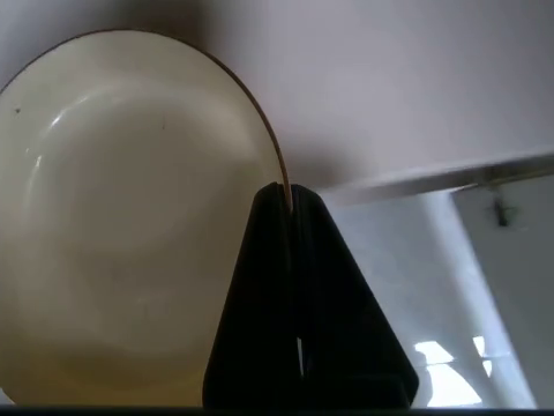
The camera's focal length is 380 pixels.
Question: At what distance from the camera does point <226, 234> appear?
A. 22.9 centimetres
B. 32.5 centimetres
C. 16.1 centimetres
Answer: C.

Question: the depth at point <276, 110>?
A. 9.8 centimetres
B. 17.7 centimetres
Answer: B.

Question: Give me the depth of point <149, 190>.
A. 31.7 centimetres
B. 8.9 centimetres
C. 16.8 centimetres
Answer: C.

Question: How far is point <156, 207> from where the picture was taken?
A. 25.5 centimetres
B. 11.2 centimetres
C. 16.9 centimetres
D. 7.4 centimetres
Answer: C.

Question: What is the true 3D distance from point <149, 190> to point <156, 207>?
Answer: 0.8 centimetres

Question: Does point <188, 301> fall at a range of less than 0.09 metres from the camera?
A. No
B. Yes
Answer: A.

